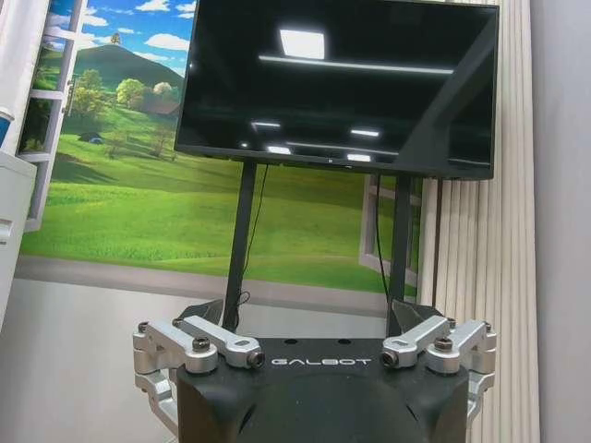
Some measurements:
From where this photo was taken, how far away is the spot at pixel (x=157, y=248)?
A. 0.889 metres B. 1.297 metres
B.

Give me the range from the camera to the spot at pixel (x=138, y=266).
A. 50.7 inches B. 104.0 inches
A.

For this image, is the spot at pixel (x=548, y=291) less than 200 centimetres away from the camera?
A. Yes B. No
A.

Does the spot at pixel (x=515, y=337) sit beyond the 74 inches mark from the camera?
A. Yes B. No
B.

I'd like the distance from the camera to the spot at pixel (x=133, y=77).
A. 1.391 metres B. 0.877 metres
A.

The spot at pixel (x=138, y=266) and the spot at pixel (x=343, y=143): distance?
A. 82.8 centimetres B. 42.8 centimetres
A.

